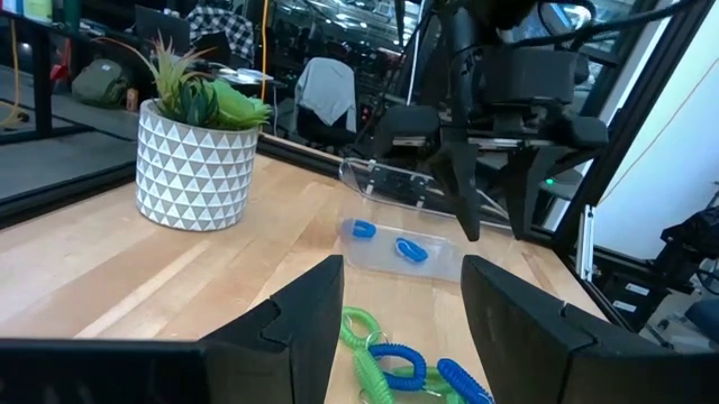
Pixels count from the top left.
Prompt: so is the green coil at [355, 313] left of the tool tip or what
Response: Yes

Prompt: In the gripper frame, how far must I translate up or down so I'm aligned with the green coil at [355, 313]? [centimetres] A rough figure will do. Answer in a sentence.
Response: For the arm to point straight at the green coil at [355, 313], its up/down shift in the gripper's own frame is 17 cm down.

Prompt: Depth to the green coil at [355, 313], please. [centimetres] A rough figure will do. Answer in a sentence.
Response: The green coil at [355, 313] is at a depth of 37 cm.

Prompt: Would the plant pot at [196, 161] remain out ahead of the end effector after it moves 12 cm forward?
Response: Yes

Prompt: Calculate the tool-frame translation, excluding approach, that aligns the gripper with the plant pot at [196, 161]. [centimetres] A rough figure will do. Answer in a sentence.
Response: Aligning the claw with the plant pot at [196, 161] in gripper coordinates takes 19 cm to the left and 3 cm down.

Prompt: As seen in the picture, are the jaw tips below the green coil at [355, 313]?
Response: No.

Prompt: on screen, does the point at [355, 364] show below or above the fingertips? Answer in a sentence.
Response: In the image, the point at [355, 364] is below the fingertips.

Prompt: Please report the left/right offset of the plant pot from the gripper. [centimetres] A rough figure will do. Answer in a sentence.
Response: The off-center distance of the plant pot from the gripper centerline is 19 cm to the left.

